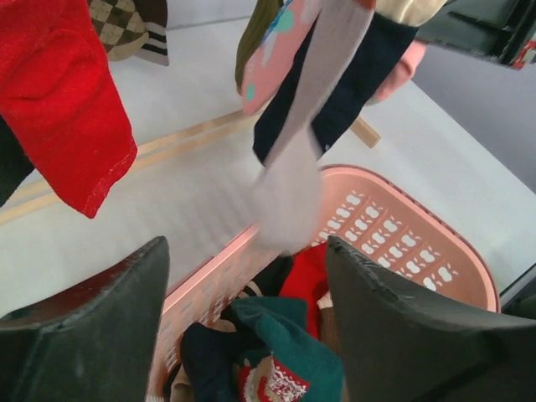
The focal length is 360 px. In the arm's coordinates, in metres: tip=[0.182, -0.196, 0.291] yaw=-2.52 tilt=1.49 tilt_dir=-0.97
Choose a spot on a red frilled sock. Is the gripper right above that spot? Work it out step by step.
Red frilled sock: pixel (23, 84)
Spot straight below the gripper: (204, 349)
Error right in the image ≈ -0.112 m
Error up in the image ≈ 0.078 m
Image right, in the arm's axes = (cos(yaw), sin(yaw)) = (cos(-2.52), sin(-2.52)) = (-0.813, -0.582)
Image up, in the arm's axes = (-sin(yaw), cos(yaw)) = (0.582, -0.813)
Move = error right · image right + error up · image up = -0.112 · (-0.813, -0.582) + 0.078 · (0.582, -0.813) = (0.136, 0.002) m
New position = tip + move = (0.182, -0.196) + (0.136, 0.002) = (0.318, -0.194) m
Distance to move = √(0.136² + 0.002²) = 0.136 m
Lined up (within 0.02 m)? 0.136 ≥ 0.02, so no
